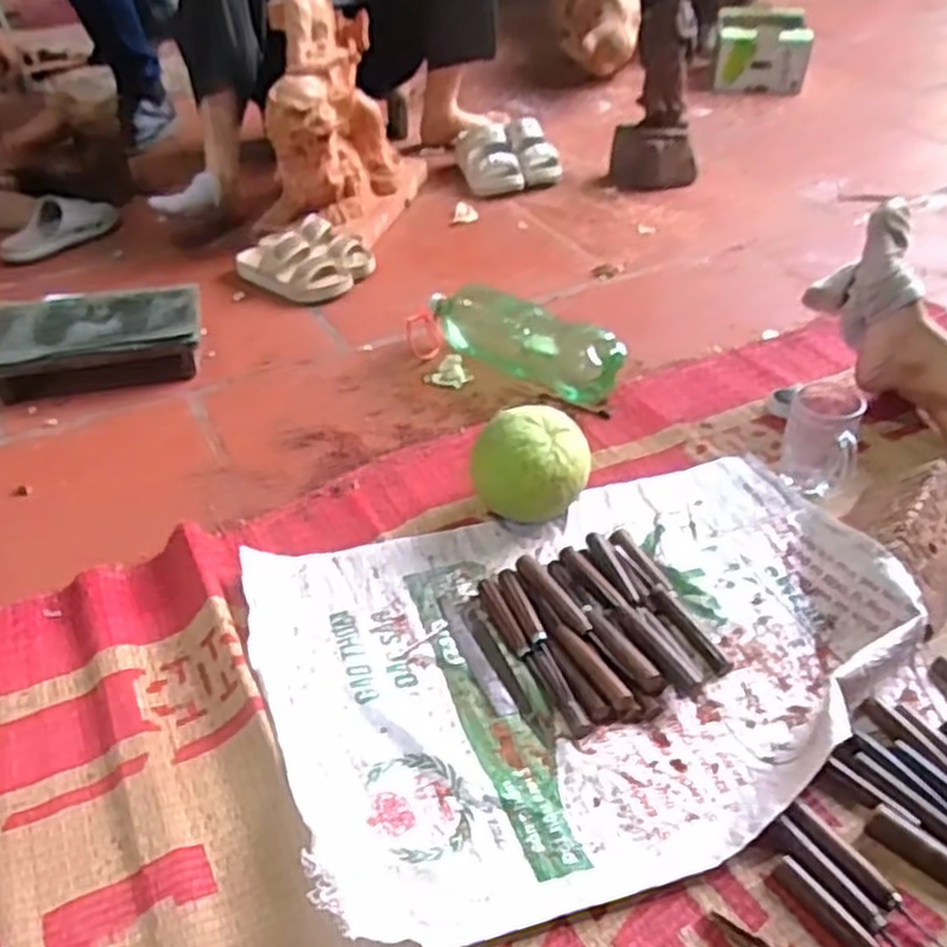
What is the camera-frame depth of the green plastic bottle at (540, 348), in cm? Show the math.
Edges: (430, 304), (617, 380)
Physical size across the view ≈ 29.4 cm
Size in pixels = sqrt((617 - 430)^2 + (380 - 304)^2) = 202 px
Focal length ≈ 820 px
Depth = focal length * physical size / size in pixels = 820 * 29.4 / 202 = 119.3 cm
